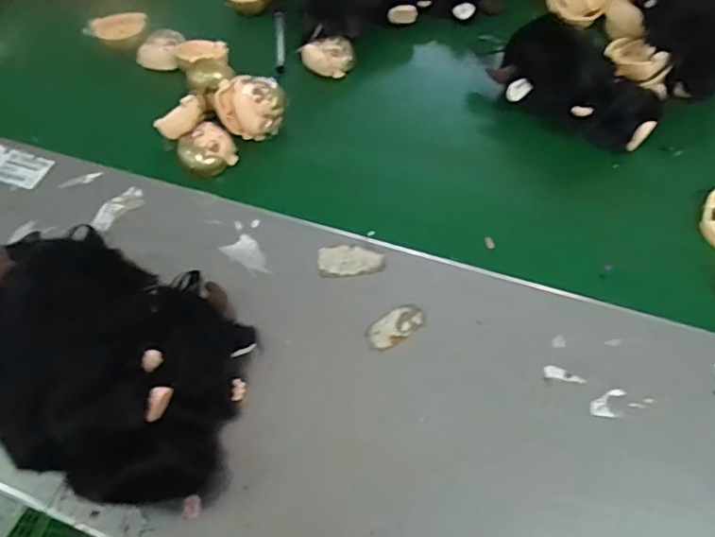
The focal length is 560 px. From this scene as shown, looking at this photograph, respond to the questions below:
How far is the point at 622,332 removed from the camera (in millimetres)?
365

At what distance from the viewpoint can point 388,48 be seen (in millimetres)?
555

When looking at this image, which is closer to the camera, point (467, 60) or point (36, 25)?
point (467, 60)

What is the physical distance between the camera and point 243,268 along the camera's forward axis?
407 mm

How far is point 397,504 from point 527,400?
0.10 m

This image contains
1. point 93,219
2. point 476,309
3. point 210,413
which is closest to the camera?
point 210,413

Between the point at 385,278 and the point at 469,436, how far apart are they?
0.12 metres

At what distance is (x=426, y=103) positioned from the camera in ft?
1.78

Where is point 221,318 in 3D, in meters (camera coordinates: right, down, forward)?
(-0.089, 0.033, 0.369)

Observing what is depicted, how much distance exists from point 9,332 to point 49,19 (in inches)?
18.19

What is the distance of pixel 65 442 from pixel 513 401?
0.836 feet

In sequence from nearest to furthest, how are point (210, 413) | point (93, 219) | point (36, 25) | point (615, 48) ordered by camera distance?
point (210, 413) < point (93, 219) < point (615, 48) < point (36, 25)

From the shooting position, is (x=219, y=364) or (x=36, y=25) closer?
(x=219, y=364)

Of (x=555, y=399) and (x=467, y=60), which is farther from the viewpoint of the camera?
(x=467, y=60)

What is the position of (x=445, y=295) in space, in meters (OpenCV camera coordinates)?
(0.060, 0.018, 0.383)

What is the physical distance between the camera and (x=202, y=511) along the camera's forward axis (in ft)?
1.08

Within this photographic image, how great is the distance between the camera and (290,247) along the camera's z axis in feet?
1.36

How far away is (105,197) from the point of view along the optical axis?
44.8 cm

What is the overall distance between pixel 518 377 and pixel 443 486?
0.270 ft

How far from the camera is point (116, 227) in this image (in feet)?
1.44

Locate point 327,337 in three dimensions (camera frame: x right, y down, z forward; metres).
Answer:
(-0.020, 0.046, 0.376)

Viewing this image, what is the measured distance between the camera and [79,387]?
300 millimetres

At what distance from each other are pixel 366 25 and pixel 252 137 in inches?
6.42
